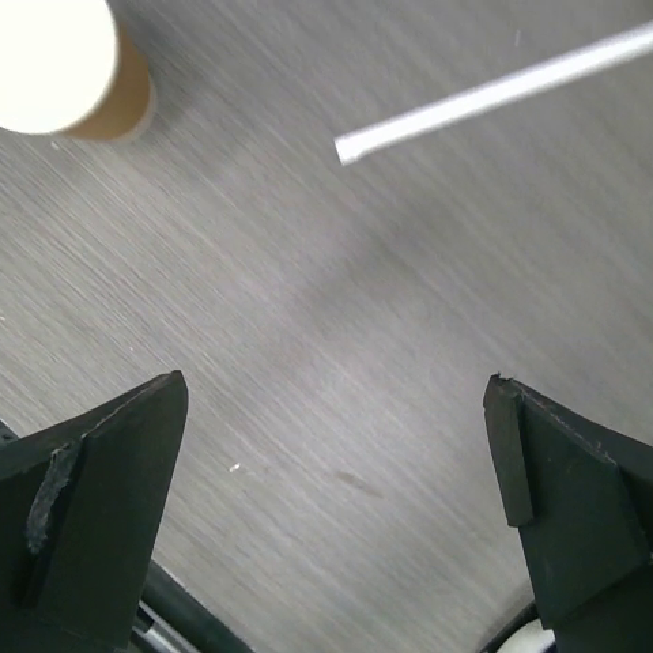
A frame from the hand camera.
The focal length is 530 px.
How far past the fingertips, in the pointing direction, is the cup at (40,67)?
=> The cup at (40,67) is 180 millimetres ahead.
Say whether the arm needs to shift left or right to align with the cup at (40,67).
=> Left.
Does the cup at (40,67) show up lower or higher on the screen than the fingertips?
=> In the picture, the cup at (40,67) appears higher than the fingertips.
